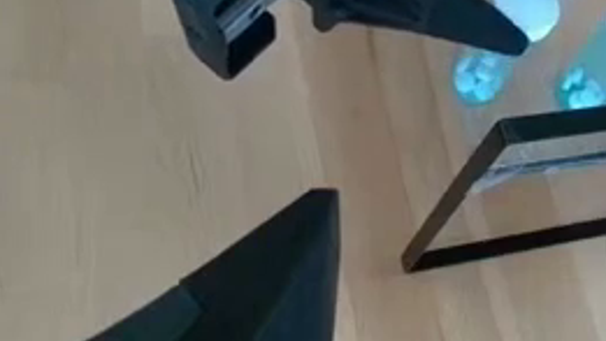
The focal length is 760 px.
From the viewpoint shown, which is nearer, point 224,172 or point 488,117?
point 488,117

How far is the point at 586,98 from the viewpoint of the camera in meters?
0.319

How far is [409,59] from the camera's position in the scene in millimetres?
498

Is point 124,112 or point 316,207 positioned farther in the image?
point 124,112

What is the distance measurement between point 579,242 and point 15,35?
0.370 metres

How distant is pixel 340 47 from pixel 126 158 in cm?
15.2

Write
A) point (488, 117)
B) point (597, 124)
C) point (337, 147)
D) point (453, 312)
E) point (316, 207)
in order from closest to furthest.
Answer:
point (316, 207), point (597, 124), point (488, 117), point (453, 312), point (337, 147)

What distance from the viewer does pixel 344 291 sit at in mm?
435

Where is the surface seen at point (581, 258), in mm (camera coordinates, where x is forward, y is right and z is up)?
(456, 174, -55)

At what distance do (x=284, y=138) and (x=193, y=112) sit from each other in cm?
5.7

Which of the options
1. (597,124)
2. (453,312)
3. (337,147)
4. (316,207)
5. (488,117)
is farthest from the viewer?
(337,147)

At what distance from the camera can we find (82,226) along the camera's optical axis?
1.426ft

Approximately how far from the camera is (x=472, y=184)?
316mm

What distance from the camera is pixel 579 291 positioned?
1.472ft

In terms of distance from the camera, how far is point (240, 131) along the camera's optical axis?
466 millimetres

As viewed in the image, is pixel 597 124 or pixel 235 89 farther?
pixel 235 89

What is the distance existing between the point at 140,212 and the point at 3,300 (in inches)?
3.15

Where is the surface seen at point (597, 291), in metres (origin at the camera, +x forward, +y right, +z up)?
(0.450, 0.182, -0.074)

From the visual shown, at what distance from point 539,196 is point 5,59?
0.337 metres

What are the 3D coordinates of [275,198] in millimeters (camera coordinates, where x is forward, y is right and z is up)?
(452, -14, -15)

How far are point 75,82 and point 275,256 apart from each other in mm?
407

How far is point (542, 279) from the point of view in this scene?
44.9 centimetres

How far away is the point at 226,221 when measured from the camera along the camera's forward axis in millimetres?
444
